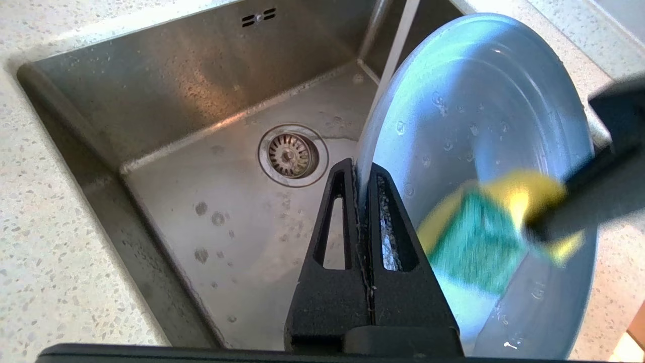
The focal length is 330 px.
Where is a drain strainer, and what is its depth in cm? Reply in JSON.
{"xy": [292, 149], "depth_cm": 54.3}
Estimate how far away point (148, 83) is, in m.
0.38
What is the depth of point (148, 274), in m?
0.30
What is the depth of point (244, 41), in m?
0.42
